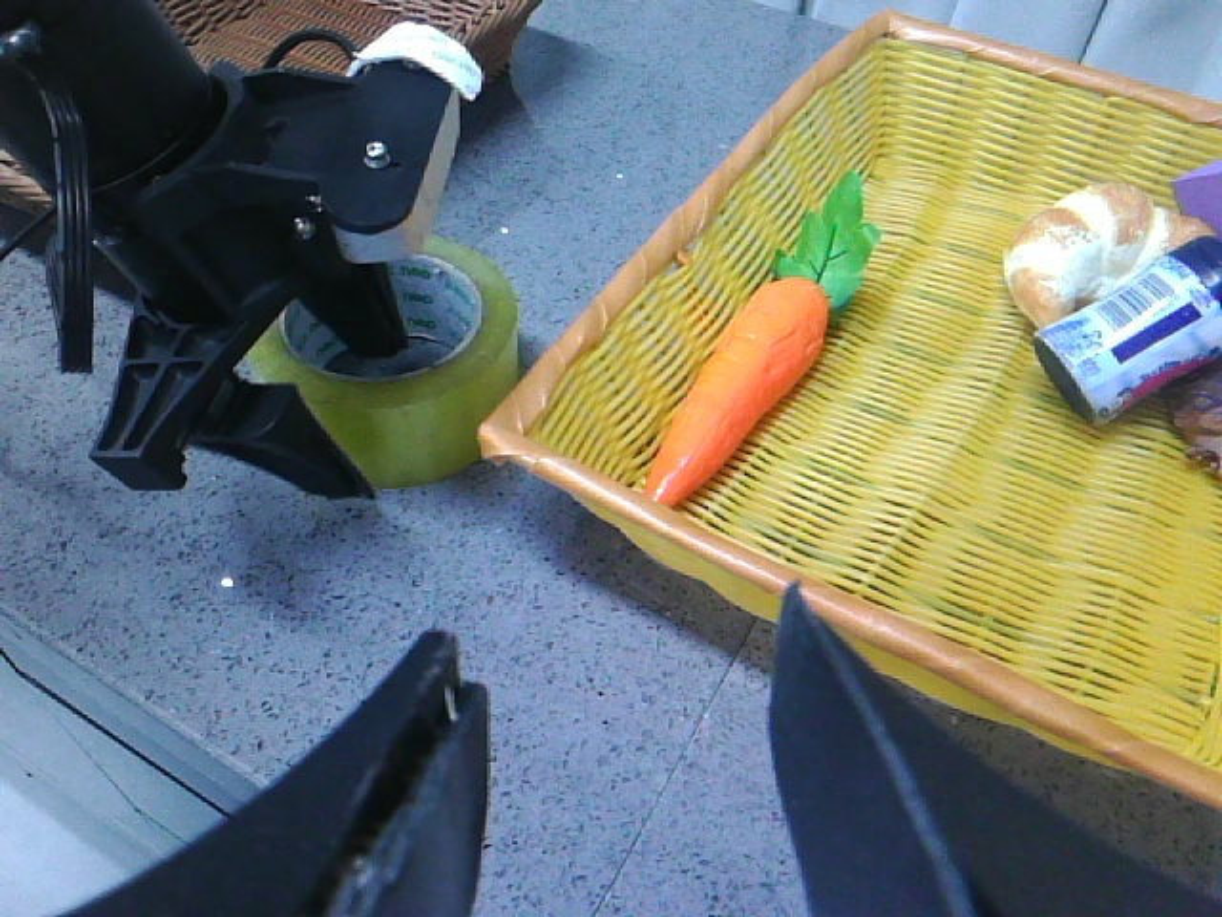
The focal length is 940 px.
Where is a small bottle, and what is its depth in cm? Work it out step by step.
Location: (1137, 325)
Endpoints: (1121, 283), (1177, 379)
Size in the image = sqrt((1177 - 1121)^2 + (379 - 283)^2) = 111 px
Real size: about 4.5 cm
Distance = focal length * real size / size in the image = 940 * 4.5 / 111 = 38.1 cm
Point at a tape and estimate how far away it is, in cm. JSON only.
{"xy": [440, 392], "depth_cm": 35.9}
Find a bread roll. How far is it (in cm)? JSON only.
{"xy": [1089, 241], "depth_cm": 43.1}
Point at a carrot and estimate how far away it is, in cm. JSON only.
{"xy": [745, 384], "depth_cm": 37.8}
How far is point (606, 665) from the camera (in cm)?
33.6
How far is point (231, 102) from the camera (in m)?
0.260
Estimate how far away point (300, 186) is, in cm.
25.1
